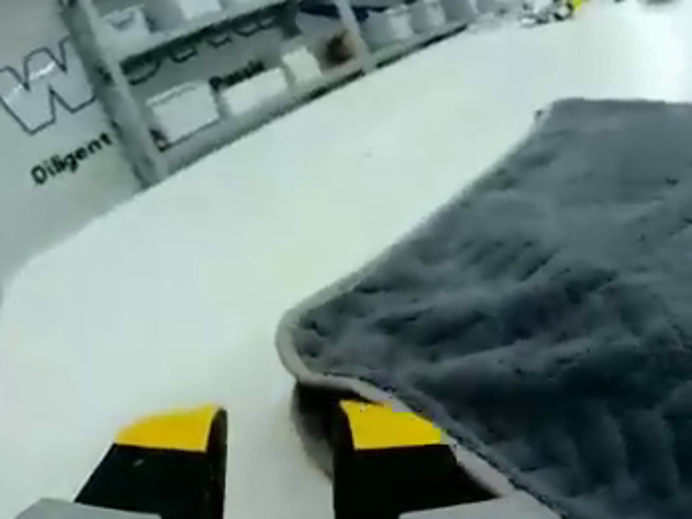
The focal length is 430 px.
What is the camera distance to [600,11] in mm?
941

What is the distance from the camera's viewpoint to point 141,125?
175.1 centimetres

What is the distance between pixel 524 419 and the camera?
0.402 feet

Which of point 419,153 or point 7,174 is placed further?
point 7,174

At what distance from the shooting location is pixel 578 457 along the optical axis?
105 millimetres

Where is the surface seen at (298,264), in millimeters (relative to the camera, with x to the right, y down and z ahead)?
(-34, 4, 311)

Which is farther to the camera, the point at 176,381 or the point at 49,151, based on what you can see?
the point at 49,151

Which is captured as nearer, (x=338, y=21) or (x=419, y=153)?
(x=419, y=153)

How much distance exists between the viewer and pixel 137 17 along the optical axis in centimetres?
174.0

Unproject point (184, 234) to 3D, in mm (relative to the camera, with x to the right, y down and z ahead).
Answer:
(-191, -28, 479)

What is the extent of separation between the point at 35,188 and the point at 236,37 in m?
1.664

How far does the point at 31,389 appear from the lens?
0.268 meters

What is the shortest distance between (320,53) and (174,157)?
163.7 cm

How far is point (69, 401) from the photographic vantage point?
0.239m

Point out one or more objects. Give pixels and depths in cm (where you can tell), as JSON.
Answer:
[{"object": "grey towel", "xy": [644, 318]}, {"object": "white table", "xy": [163, 280], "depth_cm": 37.5}]

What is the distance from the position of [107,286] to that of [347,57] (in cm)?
307.6

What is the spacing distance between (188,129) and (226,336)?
218.2 centimetres

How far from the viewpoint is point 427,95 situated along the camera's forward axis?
0.668 metres
